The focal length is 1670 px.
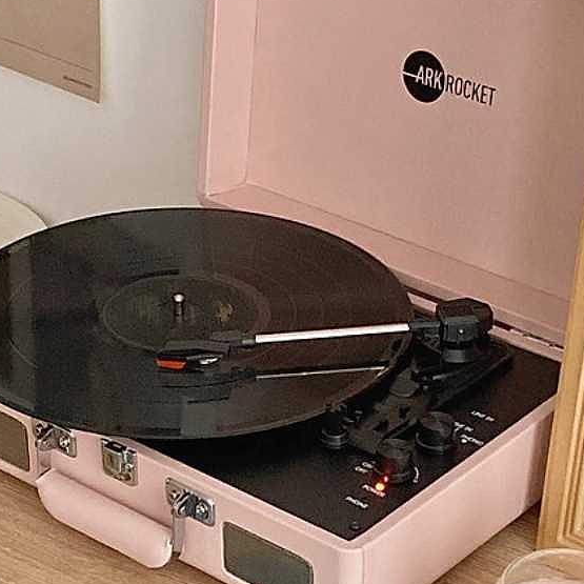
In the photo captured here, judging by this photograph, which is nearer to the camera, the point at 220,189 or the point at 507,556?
the point at 507,556

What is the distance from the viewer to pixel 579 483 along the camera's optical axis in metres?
1.20

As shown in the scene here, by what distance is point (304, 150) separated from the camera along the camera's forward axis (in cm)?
152

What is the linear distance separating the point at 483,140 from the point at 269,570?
1.45 feet

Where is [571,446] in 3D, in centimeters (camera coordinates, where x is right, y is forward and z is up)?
(20, 119, -11)

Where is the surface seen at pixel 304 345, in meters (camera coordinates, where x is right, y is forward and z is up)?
(0.01, 1.26, -0.04)

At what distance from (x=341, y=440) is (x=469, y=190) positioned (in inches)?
12.6

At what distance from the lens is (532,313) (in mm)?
1372

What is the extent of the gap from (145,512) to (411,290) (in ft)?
1.12

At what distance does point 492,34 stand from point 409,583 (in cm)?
46

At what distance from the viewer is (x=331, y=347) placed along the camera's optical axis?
125 cm

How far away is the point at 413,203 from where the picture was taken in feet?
4.80

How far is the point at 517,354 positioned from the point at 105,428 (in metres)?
0.35

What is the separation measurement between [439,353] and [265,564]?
24cm

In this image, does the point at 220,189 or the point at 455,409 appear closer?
the point at 455,409

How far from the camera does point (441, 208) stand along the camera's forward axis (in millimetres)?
1445

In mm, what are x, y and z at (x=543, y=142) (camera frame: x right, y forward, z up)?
(203, 1353, 121)

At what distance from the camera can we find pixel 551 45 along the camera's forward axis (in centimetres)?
132

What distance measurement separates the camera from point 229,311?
1305 millimetres

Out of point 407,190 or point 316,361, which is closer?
point 316,361

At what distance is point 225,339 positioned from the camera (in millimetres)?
1246
